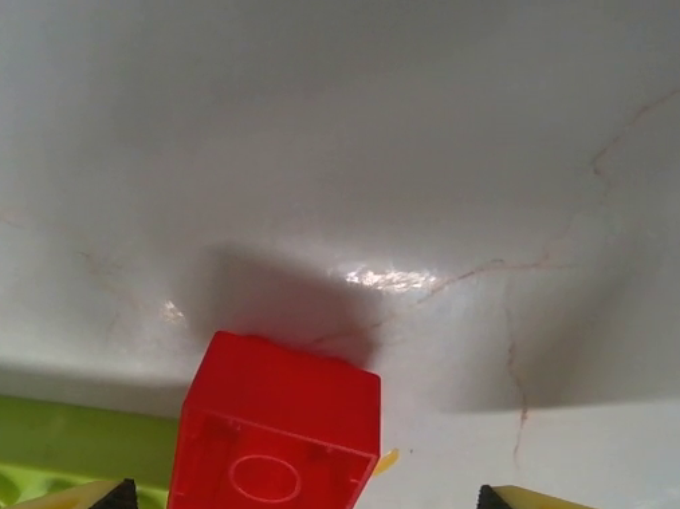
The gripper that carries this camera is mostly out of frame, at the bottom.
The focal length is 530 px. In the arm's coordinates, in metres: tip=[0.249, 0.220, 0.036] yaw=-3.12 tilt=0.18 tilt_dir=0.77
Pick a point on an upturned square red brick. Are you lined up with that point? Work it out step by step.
Upturned square red brick: at (274, 442)
Spot straight below the gripper: (308, 508)
Offset right in the image ≈ -0.006 m
Offset up in the image ≈ 0.016 m
Image right, in the arm's axes = (cos(yaw), sin(yaw)) = (cos(-3.12), sin(-3.12)) = (-1.000, -0.022)
Image up, in the arm's axes = (-sin(yaw), cos(yaw)) = (0.022, -1.000)
Move = offset right × image right + offset up × image up = -0.006 × (-1.000, -0.022) + 0.016 × (0.022, -1.000) = (0.006, -0.016) m
Goal = tip + move = (0.249, 0.220) + (0.006, -0.016) = (0.255, 0.204) m
Length of the move = √(0.006² + (-0.016)²) = 0.017 m
Lined up (within 0.02 m)? 0.017 < 0.02, so yes
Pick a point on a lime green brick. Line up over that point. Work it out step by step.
Lime green brick: at (23, 448)
Spot straight below the gripper: (308, 508)
Offset right in the image ≈ -0.062 m
Offset up in the image ≈ -0.003 m
Image right, in the arm's axes = (cos(yaw), sin(yaw)) = (cos(-3.12), sin(-3.12)) = (-1.000, -0.022)
Image up, in the arm's axes = (-sin(yaw), cos(yaw)) = (0.022, -1.000)
Move = offset right × image right + offset up × image up = -0.062 × (-1.000, -0.022) + (-0.003) × (0.022, -1.000) = (0.062, 0.004) m
Goal = tip + move = (0.249, 0.220) + (0.062, 0.004) = (0.311, 0.224) m
Length of the move = √(0.062² + 0.004²) = 0.062 m
Lined up before the move (within 0.02 m)? 0.062 ≥ 0.02, so no
